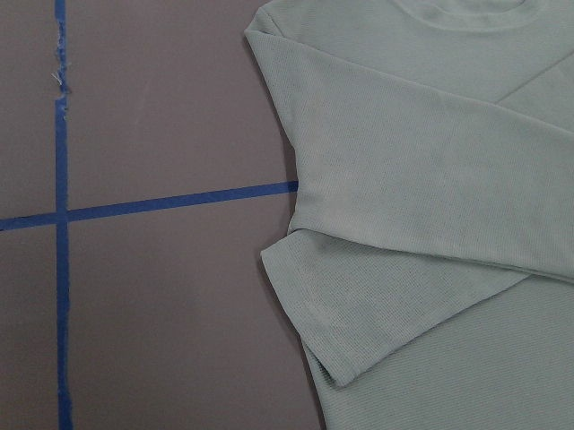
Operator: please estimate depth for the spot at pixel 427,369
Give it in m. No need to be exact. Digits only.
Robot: 0.33
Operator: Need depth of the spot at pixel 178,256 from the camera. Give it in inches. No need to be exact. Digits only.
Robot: 13
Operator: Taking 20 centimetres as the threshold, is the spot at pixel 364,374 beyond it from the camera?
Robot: Yes
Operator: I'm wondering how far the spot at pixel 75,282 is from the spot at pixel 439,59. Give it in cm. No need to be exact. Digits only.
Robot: 39
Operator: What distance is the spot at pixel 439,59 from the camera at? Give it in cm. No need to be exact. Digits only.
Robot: 42
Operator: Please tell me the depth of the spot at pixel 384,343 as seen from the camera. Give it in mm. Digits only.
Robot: 329
